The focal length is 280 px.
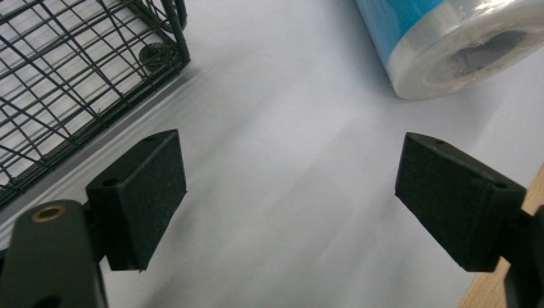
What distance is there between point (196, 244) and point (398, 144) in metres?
0.101

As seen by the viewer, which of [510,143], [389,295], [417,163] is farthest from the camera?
[510,143]

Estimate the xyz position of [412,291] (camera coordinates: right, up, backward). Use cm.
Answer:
(5.7, -5.6, -11.1)

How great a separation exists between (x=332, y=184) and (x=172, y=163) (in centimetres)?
6.8

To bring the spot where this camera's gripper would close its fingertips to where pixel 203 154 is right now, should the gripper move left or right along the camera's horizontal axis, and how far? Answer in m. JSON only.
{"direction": "left", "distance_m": 0.035}

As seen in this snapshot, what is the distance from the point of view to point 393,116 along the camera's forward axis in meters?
0.134

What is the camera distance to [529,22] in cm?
9.5

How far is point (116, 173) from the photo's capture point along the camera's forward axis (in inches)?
2.79

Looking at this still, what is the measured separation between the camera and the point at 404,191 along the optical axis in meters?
0.096

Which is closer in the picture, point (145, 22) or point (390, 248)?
point (390, 248)

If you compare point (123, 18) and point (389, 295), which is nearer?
point (389, 295)

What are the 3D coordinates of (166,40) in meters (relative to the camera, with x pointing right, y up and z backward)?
(-0.051, 0.055, -0.133)

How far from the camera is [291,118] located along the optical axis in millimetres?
131

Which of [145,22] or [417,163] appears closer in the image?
[417,163]

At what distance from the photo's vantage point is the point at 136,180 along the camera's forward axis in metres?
0.072

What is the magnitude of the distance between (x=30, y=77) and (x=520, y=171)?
0.762ft

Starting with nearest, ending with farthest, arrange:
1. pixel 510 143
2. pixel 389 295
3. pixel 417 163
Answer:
1. pixel 417 163
2. pixel 389 295
3. pixel 510 143

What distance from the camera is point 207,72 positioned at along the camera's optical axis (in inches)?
5.37

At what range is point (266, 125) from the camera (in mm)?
129

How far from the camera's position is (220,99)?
0.435 ft

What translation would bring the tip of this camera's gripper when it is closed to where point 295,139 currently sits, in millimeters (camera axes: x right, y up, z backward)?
(6, 2, -20)

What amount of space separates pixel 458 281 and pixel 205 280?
103mm

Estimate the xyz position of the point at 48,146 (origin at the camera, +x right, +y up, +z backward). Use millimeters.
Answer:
(-101, 3, -124)

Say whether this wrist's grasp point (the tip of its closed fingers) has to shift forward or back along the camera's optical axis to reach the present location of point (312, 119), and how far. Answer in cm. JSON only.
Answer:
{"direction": "forward", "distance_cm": 2.3}

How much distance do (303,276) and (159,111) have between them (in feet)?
0.317

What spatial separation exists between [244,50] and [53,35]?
3.68 inches

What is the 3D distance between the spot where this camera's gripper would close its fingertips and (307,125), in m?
0.027
